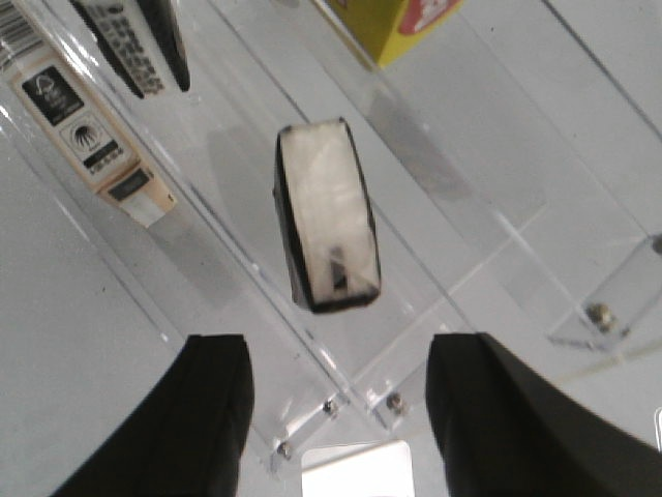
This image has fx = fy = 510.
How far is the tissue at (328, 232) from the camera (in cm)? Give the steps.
True size ≈ 5.7 cm
Edges: (309, 124), (342, 310)
Size in the image = sqrt((342 - 309)^2 + (310 - 124)^2) = 189 px
Distance = focal length * true size / size in the image = 510 * 5.7 / 189 = 15.4 cm
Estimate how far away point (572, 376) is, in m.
0.312
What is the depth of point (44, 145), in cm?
28.7
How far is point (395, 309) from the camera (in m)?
0.303
